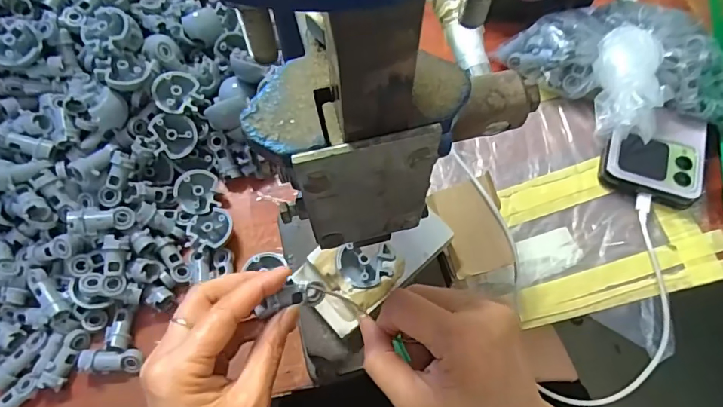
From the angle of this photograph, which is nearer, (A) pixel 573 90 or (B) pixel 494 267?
(B) pixel 494 267

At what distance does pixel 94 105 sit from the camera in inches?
14.35

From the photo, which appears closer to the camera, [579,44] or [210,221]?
[210,221]

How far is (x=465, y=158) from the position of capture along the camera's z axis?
41.7 cm

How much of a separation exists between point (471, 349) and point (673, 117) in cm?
33.5

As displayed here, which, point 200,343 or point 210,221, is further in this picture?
point 210,221

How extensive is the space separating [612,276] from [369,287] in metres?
0.206

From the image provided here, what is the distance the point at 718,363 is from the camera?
39.99 inches

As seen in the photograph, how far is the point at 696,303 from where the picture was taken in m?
0.991

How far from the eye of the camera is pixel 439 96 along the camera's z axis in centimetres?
16.0

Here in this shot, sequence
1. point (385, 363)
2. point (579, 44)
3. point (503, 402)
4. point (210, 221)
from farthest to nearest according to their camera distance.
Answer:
1. point (579, 44)
2. point (210, 221)
3. point (385, 363)
4. point (503, 402)

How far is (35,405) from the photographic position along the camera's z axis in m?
0.340

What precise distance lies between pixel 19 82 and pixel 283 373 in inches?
12.52

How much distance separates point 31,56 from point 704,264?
0.569m

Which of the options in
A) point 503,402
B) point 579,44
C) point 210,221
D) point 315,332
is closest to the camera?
point 503,402

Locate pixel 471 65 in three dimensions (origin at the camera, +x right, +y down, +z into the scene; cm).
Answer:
(5.2, -6.6, 21.9)

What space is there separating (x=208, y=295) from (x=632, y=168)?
1.163 ft

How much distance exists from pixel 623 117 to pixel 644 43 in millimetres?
68

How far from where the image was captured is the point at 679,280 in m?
0.372

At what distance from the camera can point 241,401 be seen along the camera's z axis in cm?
23.6

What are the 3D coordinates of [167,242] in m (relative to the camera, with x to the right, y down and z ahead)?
(-0.157, 0.032, 0.377)

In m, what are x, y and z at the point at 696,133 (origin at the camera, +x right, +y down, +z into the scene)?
(0.298, -0.063, 0.409)

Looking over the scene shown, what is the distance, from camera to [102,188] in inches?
14.42
